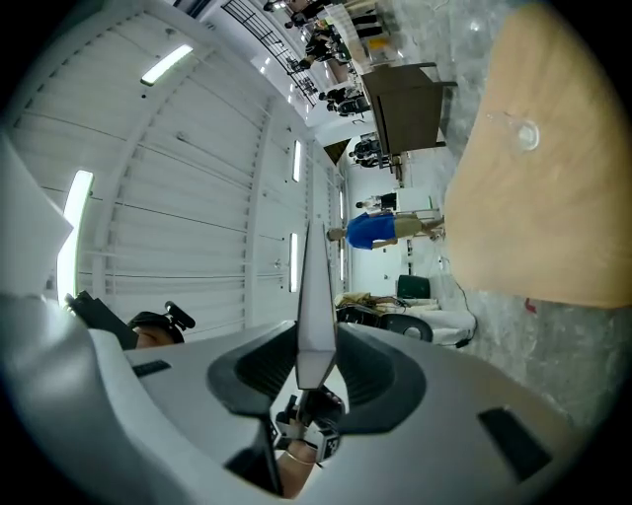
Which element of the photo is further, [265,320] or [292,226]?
[292,226]

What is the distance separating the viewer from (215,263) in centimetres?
181.0

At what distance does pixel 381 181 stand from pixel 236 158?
5.185 metres

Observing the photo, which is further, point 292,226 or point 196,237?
point 292,226

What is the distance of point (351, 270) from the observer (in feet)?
18.144

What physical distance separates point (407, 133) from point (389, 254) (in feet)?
15.143

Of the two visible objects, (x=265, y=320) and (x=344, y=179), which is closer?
(x=265, y=320)

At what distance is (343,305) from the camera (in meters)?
1.350

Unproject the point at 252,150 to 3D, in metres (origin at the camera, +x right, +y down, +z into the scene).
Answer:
(-1.220, -1.851, 2.427)

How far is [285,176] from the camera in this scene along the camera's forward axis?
10.924 feet

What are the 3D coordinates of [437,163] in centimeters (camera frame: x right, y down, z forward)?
(162.2, -111.8, 149.5)

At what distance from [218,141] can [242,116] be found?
935mm

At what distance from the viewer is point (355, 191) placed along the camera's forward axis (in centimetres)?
568.3

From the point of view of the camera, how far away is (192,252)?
60.24 inches

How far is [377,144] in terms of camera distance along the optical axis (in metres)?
3.648

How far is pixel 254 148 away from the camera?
2.474 meters

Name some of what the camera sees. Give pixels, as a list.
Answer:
- table (553, 167)
- book (317, 286)

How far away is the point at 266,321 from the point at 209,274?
1.351 m
